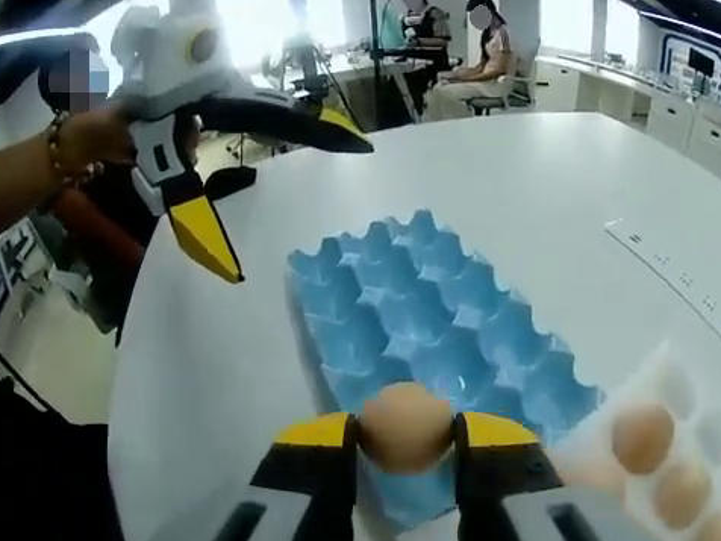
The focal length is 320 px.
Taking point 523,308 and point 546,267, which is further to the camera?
point 546,267

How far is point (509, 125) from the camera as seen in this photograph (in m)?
0.60

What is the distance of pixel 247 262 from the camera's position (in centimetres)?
34.1

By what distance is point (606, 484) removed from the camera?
9.6 cm

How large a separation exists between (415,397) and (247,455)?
145 millimetres

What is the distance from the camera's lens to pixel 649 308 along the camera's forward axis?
206 mm

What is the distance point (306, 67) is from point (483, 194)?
568 mm

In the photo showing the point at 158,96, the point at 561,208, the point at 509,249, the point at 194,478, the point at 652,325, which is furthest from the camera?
the point at 561,208

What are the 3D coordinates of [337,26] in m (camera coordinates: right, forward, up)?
(-0.440, 3.313, 3.202)

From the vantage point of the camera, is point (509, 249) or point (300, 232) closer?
point (509, 249)

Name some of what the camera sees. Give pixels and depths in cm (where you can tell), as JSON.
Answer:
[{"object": "clear plastic tray", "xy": [697, 497]}, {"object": "power strip", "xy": [682, 293]}, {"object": "blue egg tray", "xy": [432, 331], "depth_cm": 20.7}, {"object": "brown egg", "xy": [405, 426], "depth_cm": 10.3}]

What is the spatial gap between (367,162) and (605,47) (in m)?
6.75

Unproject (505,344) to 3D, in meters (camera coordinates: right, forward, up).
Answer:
(0.096, 0.195, -0.051)

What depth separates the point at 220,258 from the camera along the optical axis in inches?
5.65

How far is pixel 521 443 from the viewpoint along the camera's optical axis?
0.239ft

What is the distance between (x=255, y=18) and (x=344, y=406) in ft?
13.32

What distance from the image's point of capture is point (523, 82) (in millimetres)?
1739

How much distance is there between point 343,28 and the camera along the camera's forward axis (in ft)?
10.98
